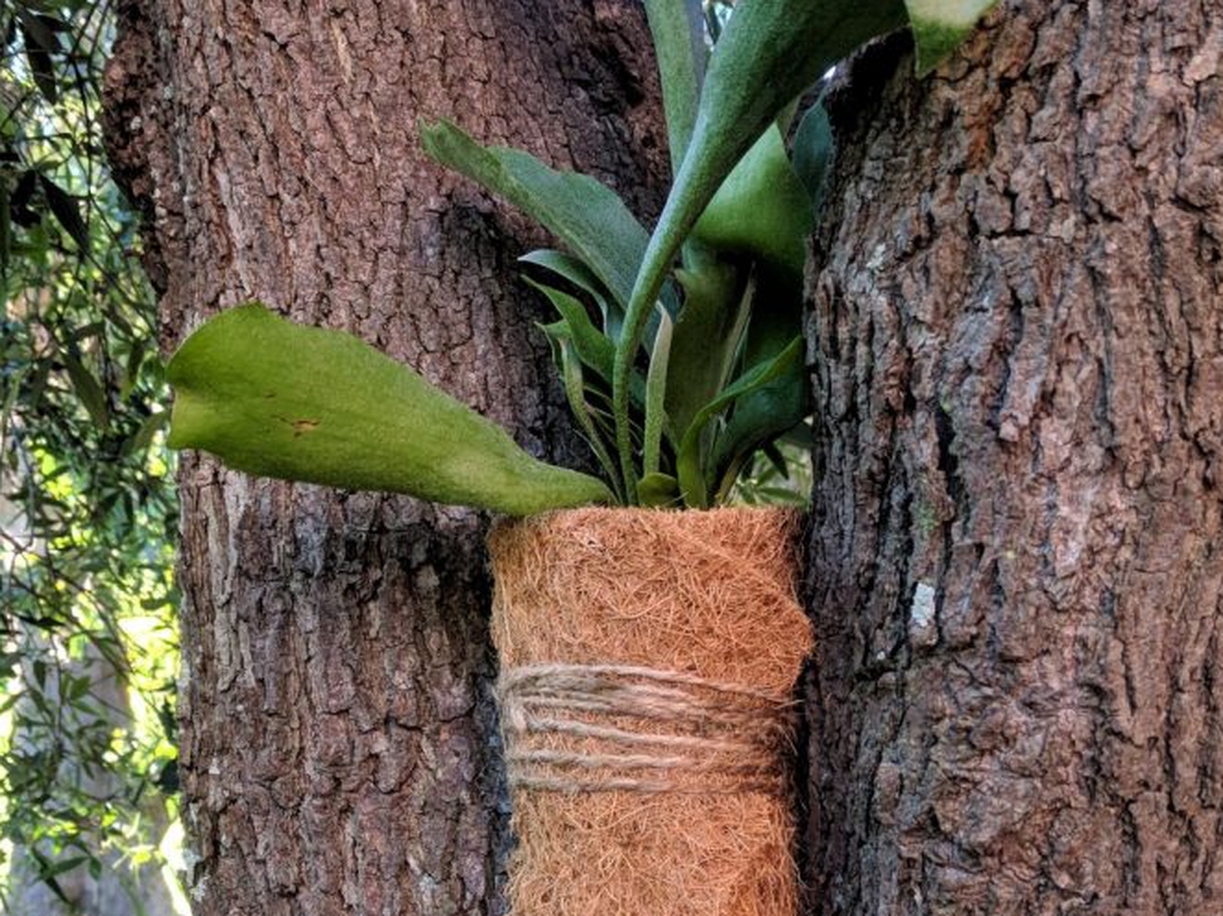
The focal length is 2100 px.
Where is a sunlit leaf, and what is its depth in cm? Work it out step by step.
Position in the image: (348, 420)
Edges: (169, 362), (605, 499)
Apparent span = √((605 − 169)² + (499 − 362)²) = 457 px
Real span ≈ 19.6 cm
Distance = focal length × real span ÷ apparent span = 2100 × 19.6 ÷ 457 = 90.1 cm
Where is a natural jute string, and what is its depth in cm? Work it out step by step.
Position in the image: (640, 730)
Edges: (505, 719), (784, 741)
Apparent span = √((784 − 505)² + (741 − 719)²) = 280 px
Real span ≈ 12.9 cm
Distance = focal length × real span ÷ apparent span = 2100 × 12.9 ÷ 280 = 96.8 cm
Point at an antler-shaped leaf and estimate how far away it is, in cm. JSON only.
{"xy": [802, 41], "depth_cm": 92.7}
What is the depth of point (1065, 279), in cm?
89.4
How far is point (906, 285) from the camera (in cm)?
92.7
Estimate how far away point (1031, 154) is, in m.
0.901
